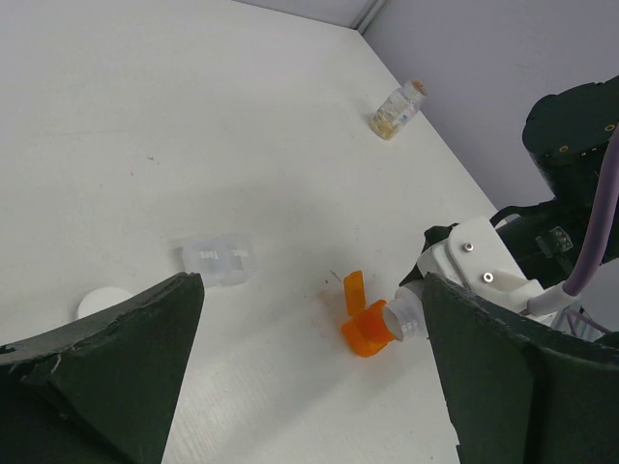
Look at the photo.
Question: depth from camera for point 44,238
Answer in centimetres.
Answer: 26.8 centimetres.

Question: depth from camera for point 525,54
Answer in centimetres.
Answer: 68.3 centimetres.

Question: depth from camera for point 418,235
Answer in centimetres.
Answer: 53.4 centimetres.

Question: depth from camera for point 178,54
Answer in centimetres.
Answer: 45.8 centimetres.

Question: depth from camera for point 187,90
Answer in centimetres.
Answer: 43.2 centimetres.

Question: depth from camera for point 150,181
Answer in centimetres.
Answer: 34.2 centimetres.

